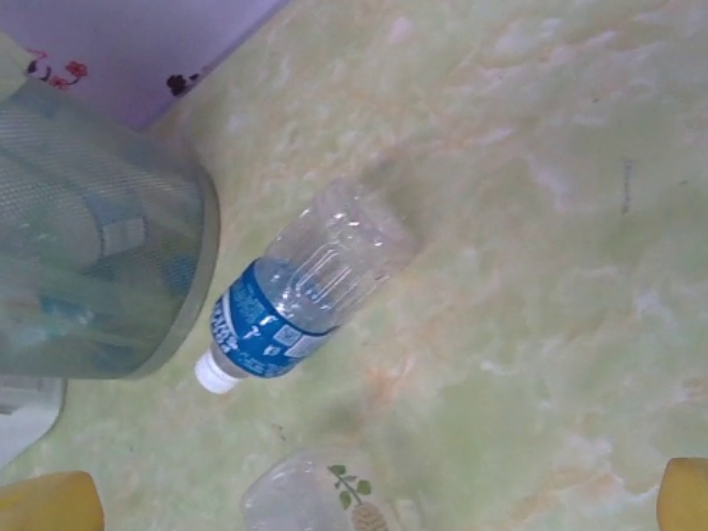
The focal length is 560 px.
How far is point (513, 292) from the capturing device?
0.281m

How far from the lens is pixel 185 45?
1.902 ft

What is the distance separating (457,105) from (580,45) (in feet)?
0.249

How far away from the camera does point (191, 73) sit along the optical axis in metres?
0.615

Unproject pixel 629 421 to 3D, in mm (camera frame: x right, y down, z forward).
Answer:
(116, 66, 230)

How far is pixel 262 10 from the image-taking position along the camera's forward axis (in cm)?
54.7

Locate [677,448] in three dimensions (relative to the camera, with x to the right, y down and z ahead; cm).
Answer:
(12.9, 7.3, 21.6)

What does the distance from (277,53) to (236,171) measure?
10.9 cm

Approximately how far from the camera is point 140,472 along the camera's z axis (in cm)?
45.8

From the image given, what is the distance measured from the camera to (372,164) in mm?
374

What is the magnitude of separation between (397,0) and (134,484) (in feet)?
1.416

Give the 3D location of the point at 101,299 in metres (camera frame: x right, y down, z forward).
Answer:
(-0.181, 0.024, 0.403)

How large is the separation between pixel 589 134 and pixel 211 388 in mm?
267

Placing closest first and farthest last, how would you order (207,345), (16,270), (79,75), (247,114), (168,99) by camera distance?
1. (16,270)
2. (207,345)
3. (247,114)
4. (79,75)
5. (168,99)

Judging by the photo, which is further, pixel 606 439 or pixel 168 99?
pixel 168 99

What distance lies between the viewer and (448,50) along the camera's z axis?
0.356 m

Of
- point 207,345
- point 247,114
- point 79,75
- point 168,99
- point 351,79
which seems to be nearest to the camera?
point 351,79

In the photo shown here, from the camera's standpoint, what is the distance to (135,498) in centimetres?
45.4

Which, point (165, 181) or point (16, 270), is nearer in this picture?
point (16, 270)

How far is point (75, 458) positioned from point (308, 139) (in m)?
0.381

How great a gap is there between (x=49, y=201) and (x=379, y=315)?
0.741ft

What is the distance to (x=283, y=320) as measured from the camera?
12.45 inches

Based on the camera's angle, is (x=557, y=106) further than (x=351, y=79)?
No
